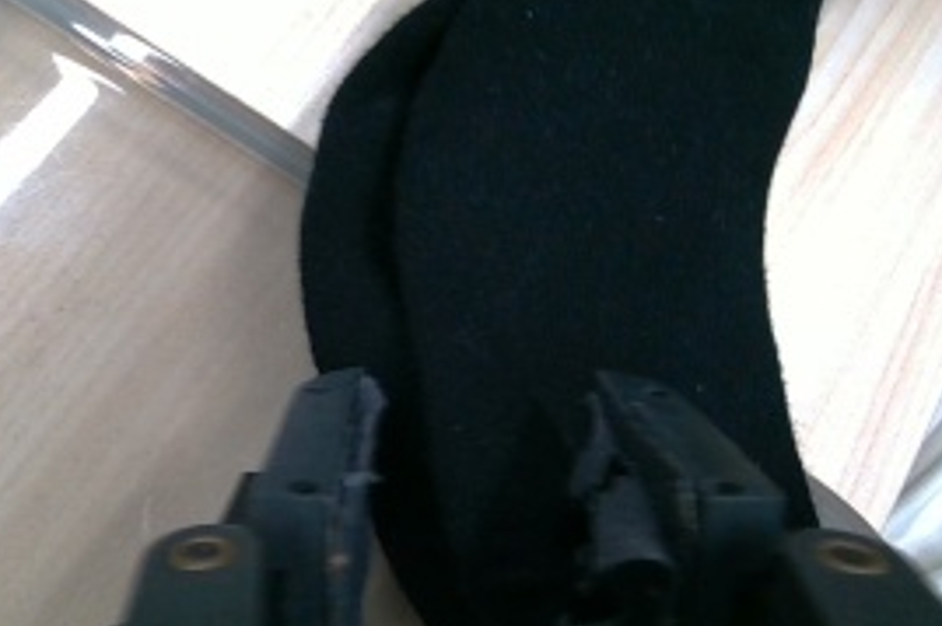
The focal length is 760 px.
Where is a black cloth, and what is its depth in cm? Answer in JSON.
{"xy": [555, 127], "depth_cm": 13.3}
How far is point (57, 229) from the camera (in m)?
0.12
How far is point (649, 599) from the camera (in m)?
0.08
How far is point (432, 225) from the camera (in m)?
0.12
